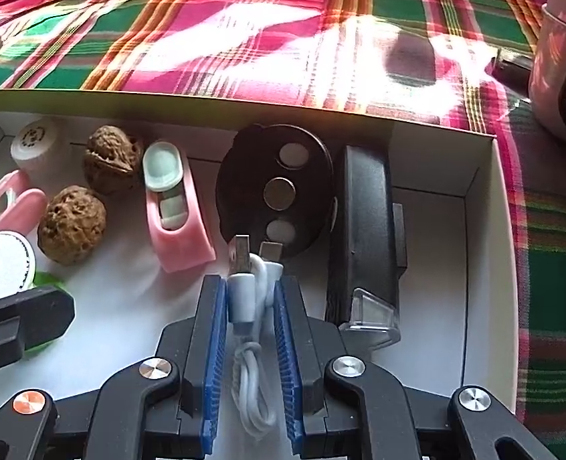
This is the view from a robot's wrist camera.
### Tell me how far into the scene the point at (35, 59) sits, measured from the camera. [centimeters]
23.2

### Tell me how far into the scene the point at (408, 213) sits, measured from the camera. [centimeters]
15.2

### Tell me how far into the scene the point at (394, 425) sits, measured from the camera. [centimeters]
6.8

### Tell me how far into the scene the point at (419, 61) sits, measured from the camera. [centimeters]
20.5

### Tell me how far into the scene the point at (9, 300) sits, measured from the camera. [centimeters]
9.9

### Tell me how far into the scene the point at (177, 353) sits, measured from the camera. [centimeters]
8.9

